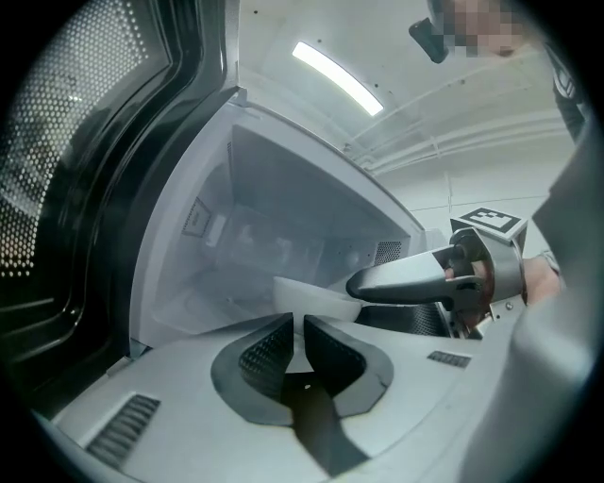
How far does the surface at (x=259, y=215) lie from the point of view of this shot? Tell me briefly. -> Somewhere near 36 cm.
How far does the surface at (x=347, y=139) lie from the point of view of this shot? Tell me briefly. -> Somewhere near 236 cm.
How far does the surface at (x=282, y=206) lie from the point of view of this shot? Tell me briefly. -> Somewhere near 28 cm.
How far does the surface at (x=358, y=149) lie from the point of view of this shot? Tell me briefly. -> Somewhere near 245 cm.
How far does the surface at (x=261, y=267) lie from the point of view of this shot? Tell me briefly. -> Somewhere near 38 cm.
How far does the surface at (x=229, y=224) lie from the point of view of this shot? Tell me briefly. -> Somewhere near 33 cm.
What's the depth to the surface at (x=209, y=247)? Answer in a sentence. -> I'd say 29 cm.
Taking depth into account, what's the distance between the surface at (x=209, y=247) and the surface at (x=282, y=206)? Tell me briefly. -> Around 19 cm.
